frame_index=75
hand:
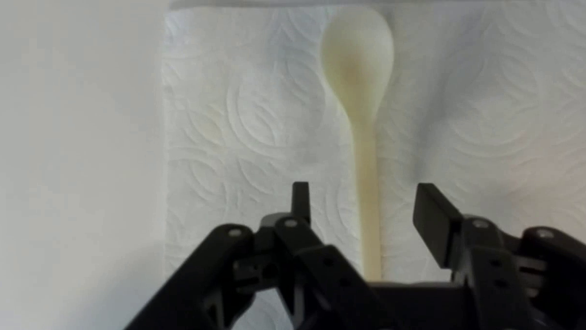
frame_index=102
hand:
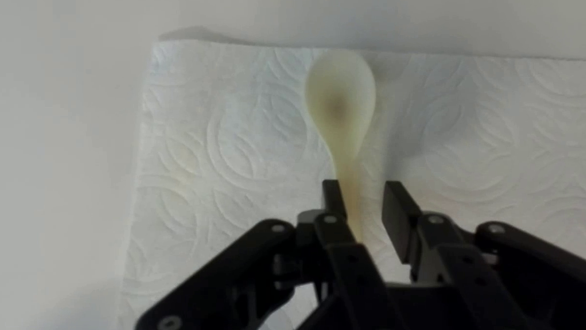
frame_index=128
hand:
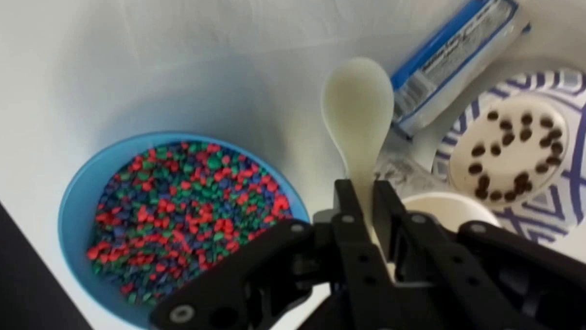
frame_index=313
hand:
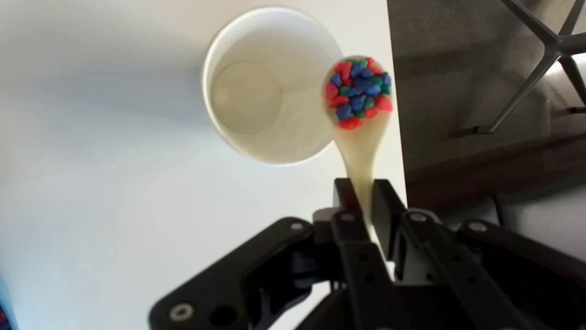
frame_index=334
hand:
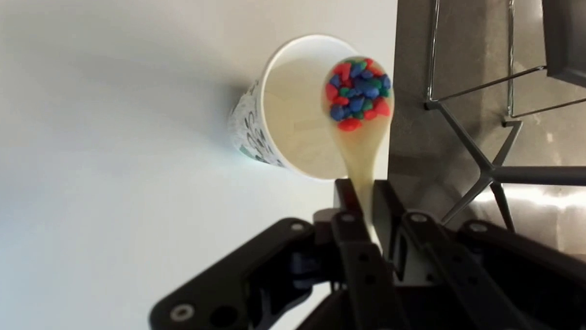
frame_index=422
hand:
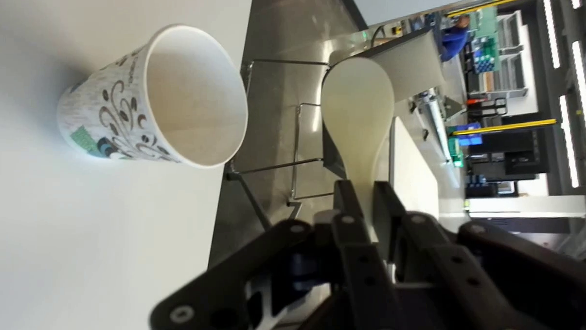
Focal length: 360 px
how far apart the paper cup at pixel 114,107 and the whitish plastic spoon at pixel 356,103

~13.9 cm

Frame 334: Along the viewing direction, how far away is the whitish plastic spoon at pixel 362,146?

16.4 cm, roughly.

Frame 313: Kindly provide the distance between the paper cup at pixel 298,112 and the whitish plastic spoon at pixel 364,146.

Roughly 11.2 cm.

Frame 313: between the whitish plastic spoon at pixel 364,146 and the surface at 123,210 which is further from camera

Probably the surface at 123,210.

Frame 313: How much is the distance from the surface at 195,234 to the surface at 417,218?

About 23.0 cm, straight-line.

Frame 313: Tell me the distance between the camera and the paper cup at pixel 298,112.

27.0 cm from the camera.

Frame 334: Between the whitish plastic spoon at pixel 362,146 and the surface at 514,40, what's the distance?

~182.2 cm

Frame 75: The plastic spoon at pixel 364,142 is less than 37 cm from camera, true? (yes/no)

yes

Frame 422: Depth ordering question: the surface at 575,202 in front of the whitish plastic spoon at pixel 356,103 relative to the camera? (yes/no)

no

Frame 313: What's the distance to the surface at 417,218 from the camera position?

12.7 cm.

